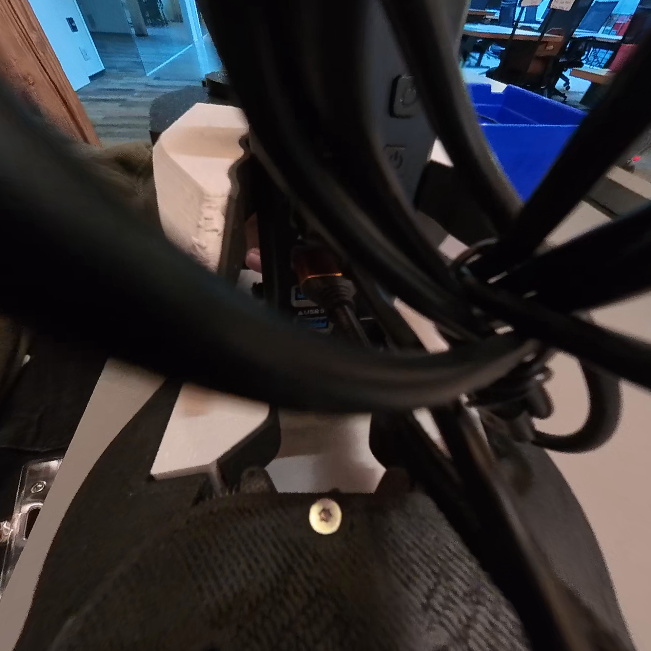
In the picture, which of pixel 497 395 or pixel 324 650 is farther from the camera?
pixel 497 395

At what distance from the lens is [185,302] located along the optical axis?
0.095 feet

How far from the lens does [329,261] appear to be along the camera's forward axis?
0.09m

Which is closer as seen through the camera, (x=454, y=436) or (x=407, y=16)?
(x=407, y=16)

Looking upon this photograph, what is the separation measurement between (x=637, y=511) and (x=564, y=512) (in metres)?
0.17

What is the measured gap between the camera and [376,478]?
0.16 m

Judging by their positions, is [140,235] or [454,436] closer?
[140,235]

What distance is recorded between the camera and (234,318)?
0.104 ft

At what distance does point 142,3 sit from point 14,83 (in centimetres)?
566.7

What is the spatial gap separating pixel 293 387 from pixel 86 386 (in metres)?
0.26

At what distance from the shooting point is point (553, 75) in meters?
3.54

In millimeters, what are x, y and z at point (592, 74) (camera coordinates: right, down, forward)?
(1447, -1357, 1478)

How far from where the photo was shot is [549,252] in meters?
0.04

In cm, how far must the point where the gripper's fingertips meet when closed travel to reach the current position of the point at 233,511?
10.5

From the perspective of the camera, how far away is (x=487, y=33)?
7.428 ft

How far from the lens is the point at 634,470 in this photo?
0.17m

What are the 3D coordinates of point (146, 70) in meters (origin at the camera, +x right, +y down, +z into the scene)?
(-2.658, -3.794, 4.067)

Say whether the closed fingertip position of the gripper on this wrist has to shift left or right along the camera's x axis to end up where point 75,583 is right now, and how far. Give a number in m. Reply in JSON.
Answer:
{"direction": "left", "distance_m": 0.041}

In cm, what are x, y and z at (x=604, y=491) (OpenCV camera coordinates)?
(16.1, 9.6, 15.8)

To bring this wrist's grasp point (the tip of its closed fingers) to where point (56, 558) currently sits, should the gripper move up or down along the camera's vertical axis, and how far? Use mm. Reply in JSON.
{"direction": "down", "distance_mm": 49}

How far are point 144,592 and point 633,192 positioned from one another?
2.306ft

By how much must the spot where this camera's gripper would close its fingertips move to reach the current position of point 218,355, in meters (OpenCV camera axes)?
(-0.013, 0.011, -0.112)

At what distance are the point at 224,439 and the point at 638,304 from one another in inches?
15.20

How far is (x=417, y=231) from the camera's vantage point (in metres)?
0.05

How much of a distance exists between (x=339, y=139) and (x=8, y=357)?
0.927 ft
